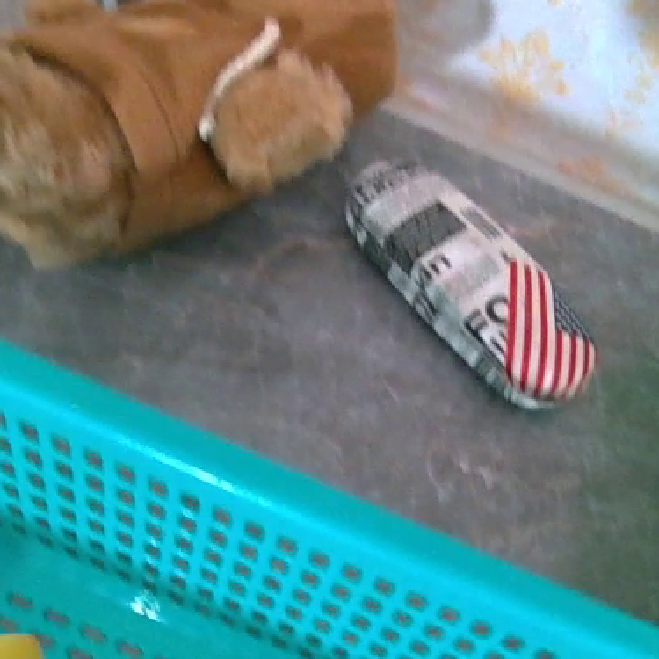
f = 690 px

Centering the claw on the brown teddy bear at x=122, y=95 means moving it 10.6 cm to the left and 6.0 cm up.
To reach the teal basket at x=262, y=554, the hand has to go left.
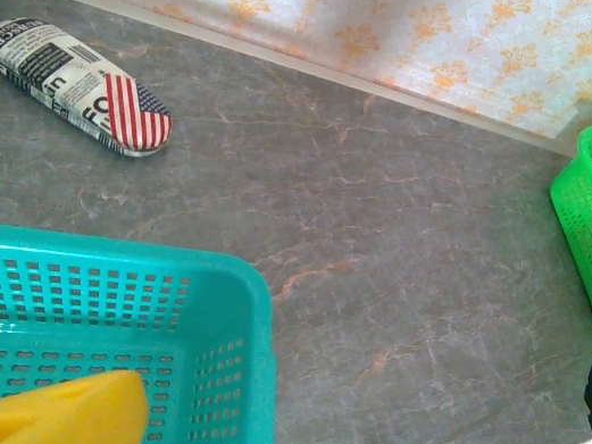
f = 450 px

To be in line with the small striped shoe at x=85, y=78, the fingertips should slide 23.8 cm to the left.
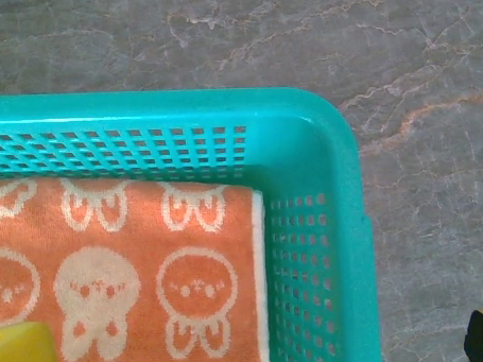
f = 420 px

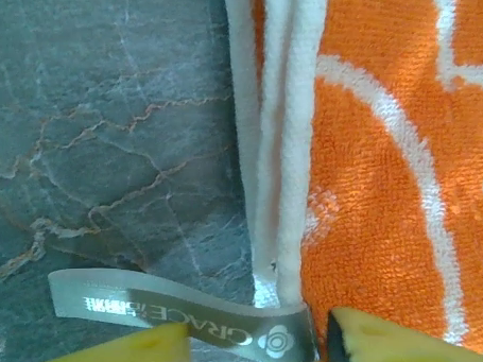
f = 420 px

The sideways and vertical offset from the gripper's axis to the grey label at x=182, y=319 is 1.6 cm to the left and 0.5 cm up.
